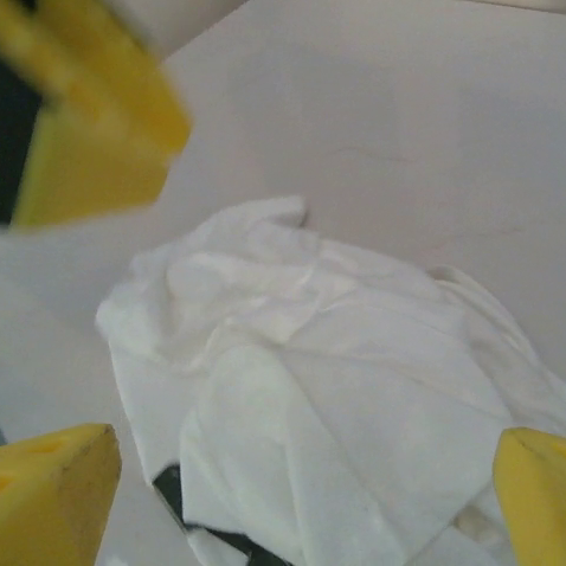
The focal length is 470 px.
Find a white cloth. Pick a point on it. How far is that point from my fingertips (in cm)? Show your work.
Where the fingertips would meet: pixel (306, 448), depth ≈ 9.4 cm
White cloth: pixel (332, 387), depth ≈ 23.5 cm
Ahead = object depth - fingertip depth = 23.5 - 9.4 = 14.1 cm
Right of the fingertips ≈ 1.5 cm
Down from the fingertips ≈ 2.0 cm
Total distance = √(ahead² + right² + down²) = √(14.1² + 1.5² + 2.0²) = 14.3 cm
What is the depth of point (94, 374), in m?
0.388
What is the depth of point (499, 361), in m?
0.280
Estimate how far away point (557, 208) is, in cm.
37.1
